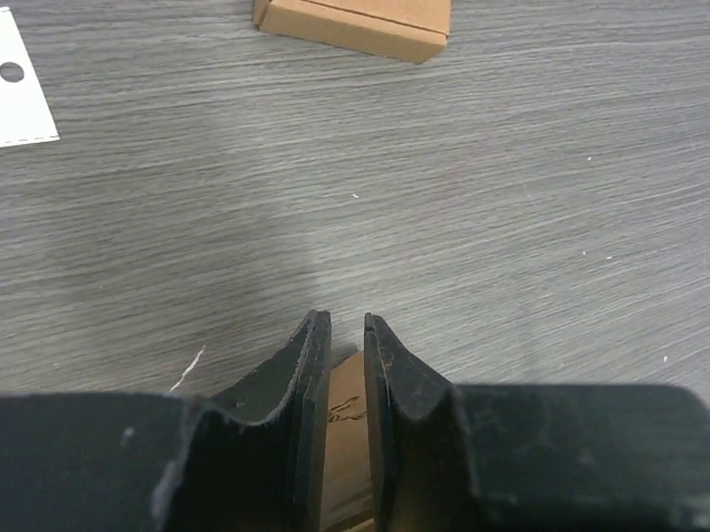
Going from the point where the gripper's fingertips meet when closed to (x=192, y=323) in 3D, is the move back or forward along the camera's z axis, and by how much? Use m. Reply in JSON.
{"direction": "forward", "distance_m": 0.044}

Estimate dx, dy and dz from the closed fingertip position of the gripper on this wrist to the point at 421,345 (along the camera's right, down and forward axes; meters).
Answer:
(0.038, 0.023, 0.084)

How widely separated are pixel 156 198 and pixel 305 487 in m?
0.15

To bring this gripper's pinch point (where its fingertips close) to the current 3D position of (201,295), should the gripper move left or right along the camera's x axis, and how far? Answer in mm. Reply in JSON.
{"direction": "left", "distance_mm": 65}

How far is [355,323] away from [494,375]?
92 mm

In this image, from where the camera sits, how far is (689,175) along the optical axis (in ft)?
0.97

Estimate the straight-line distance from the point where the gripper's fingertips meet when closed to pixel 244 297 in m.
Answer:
0.07

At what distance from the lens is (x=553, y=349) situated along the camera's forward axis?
265 millimetres

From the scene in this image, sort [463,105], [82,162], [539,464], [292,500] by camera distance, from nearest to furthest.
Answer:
[539,464] < [292,500] < [82,162] < [463,105]

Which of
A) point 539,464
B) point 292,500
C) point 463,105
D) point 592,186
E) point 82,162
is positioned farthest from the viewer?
point 592,186

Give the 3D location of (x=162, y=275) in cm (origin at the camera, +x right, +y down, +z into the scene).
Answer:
(-8.4, 0.3, 18.7)

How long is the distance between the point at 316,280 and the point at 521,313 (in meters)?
0.13

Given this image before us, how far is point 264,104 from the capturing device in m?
0.20

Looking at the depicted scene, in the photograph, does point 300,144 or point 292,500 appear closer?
point 292,500

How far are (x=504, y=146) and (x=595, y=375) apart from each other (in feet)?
0.52

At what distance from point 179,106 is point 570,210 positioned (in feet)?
0.73

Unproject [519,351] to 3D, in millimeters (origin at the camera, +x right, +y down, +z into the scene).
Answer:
(96, 49, 256)

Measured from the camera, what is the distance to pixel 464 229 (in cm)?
23.7

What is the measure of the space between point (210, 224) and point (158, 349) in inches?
2.33

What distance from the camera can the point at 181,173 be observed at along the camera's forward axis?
187 millimetres

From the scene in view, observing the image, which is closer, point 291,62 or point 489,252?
point 291,62

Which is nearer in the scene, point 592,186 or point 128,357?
point 128,357

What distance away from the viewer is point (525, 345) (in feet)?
0.84

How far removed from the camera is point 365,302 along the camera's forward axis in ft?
0.72

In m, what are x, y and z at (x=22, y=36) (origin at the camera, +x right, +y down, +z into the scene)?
(-0.127, -0.088, 0.164)

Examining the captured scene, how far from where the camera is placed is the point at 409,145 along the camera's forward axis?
22.2 centimetres

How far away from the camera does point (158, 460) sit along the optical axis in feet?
0.10
